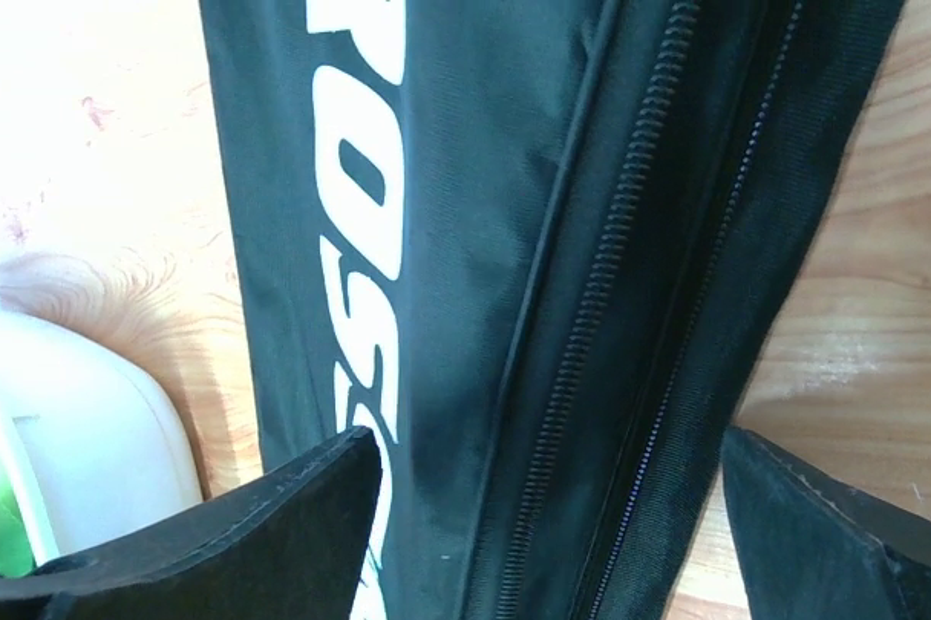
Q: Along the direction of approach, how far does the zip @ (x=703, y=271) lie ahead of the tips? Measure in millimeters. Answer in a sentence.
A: The approach-axis offset between the TCP and the zip @ (x=703, y=271) is 20 mm.
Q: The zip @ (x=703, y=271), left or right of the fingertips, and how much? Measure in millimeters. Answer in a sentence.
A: Relative to the jaws, the side-to-side position of the zip @ (x=703, y=271) is 37 mm right.
